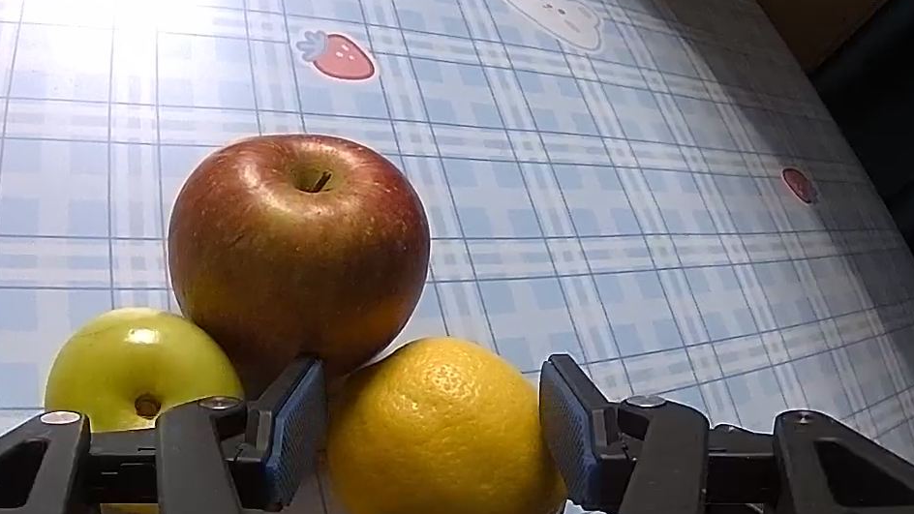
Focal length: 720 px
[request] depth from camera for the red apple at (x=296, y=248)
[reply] Around 0.157 metres
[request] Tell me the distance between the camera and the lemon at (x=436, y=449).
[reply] Around 0.143 metres
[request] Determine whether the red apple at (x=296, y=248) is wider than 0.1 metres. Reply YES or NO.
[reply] NO
